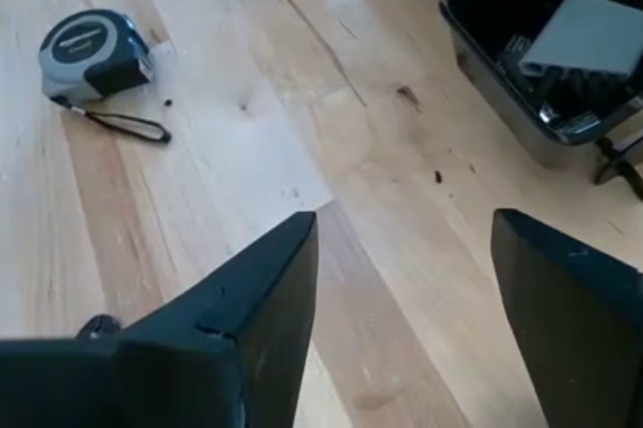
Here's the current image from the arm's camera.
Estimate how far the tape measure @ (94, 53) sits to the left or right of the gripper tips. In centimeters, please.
The side-to-side move that centers the gripper on the tape measure @ (94, 53) is 18.1 cm to the left.
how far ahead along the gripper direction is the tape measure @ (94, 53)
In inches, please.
The forward distance from the fingertips along the approach axis to the tape measure @ (94, 53) is 9.1 in.
